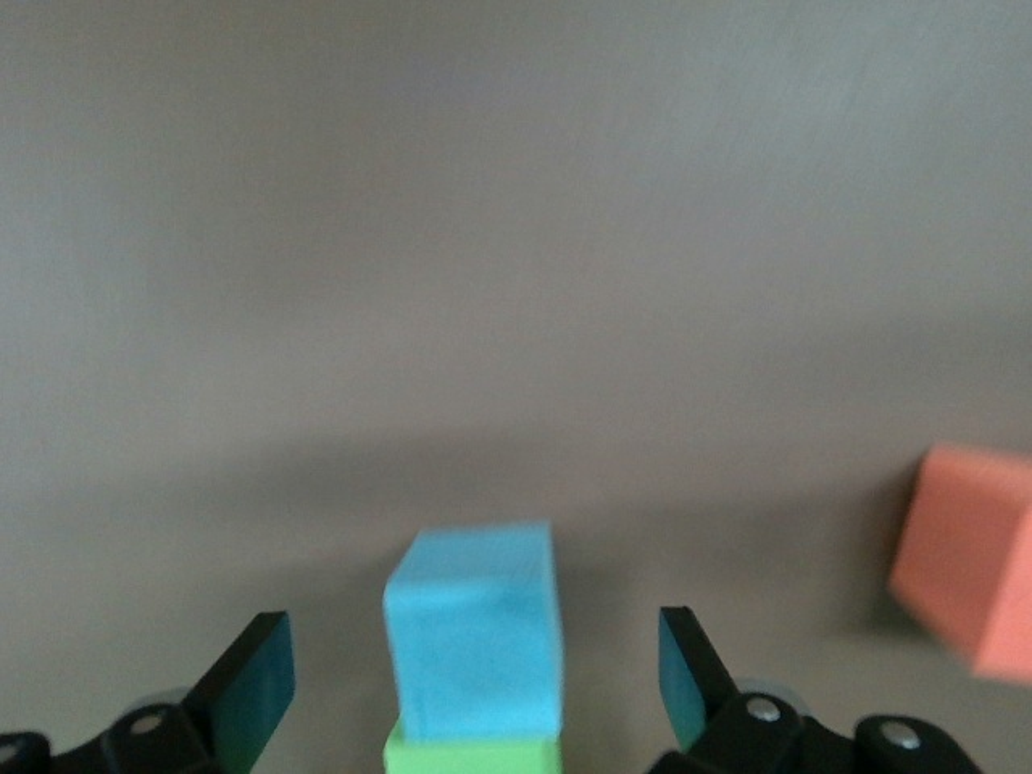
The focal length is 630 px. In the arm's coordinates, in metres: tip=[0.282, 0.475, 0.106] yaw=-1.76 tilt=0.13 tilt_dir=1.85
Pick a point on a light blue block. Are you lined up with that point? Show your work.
Light blue block: at (474, 647)
Spot straight below the gripper: (521, 484)
Offset right in the image: about -0.009 m
Offset up in the image: about -0.036 m
Image right, in the arm's axes = (cos(yaw), sin(yaw)) = (cos(-1.76), sin(-1.76)) = (-0.188, -0.982)
Image up, in the arm's axes = (-sin(yaw), cos(yaw)) = (0.982, -0.188)
Move = offset right * image right + offset up * image up = -0.009 * (-0.188, -0.982) + (-0.036) * (0.982, -0.188) = (-0.034, 0.016) m
Target = tip + move = (0.282, 0.475) + (-0.034, 0.016) = (0.248, 0.491) m
Distance to move = sqrt((-0.034)^2 + 0.016^2) = 0.038 m
Lined up (within 0.02 m)? 0.038 >= 0.02, so no
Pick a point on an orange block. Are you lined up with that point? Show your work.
Orange block: at (968, 555)
Spot straight below the gripper: (521, 484)
Offset right in the image: about 0.163 m
Offset up in the image: about -0.013 m
Image right, in the arm's axes = (cos(yaw), sin(yaw)) = (cos(-1.76), sin(-1.76)) = (-0.188, -0.982)
Image up, in the arm's axes = (-sin(yaw), cos(yaw)) = (0.982, -0.188)
Move = offset right * image right + offset up * image up = 0.163 * (-0.188, -0.982) + (-0.013) * (0.982, -0.188) = (-0.043, -0.158) m
Target = tip + move = (0.282, 0.475) + (-0.043, -0.158) = (0.239, 0.317) m
Distance to move = sqrt((-0.043)^2 + (-0.158)^2) = 0.164 m
Lined up (within 0.02 m)? 0.164 >= 0.02, so no
